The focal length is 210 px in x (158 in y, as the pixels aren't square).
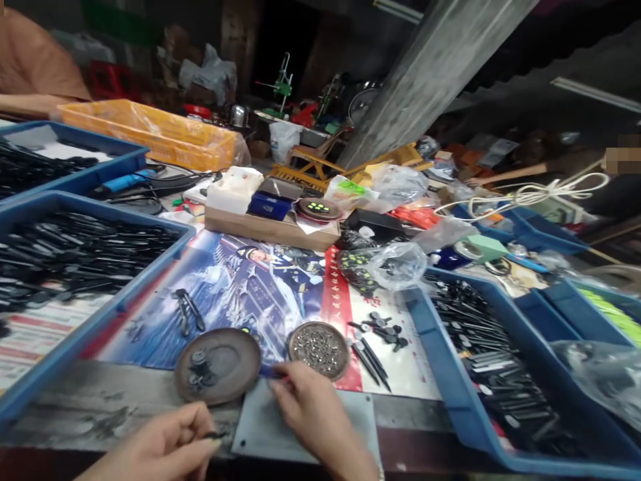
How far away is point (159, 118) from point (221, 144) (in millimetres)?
390

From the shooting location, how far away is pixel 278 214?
48.2 centimetres

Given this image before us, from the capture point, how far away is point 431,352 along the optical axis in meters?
0.46

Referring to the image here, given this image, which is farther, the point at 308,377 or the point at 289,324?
the point at 289,324

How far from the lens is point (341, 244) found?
648mm

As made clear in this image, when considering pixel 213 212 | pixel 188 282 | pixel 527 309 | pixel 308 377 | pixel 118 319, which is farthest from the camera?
pixel 527 309

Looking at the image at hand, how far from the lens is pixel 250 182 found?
1.482ft

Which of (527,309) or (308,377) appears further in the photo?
(527,309)

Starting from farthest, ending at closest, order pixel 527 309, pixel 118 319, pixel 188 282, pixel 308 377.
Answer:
pixel 527 309 → pixel 188 282 → pixel 118 319 → pixel 308 377

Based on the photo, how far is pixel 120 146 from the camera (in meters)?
0.57

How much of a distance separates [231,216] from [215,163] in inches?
17.23

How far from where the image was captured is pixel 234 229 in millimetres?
519

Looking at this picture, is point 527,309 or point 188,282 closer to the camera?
point 188,282

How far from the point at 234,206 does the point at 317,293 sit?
1.054 ft

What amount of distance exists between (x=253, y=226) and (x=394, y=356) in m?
0.47

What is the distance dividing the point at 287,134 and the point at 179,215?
2.17 meters

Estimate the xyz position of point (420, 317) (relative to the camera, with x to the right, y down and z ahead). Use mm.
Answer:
(225, 233, 512)

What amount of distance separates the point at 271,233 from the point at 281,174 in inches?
44.93

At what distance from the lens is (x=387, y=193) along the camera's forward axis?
926 mm

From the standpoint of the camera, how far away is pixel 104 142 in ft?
1.82

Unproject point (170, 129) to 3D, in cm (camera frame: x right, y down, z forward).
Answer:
(-68.6, -67.4, 88.6)

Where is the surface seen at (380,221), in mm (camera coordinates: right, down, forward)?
(196, -85, 731)

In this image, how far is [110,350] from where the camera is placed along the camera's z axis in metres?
0.27
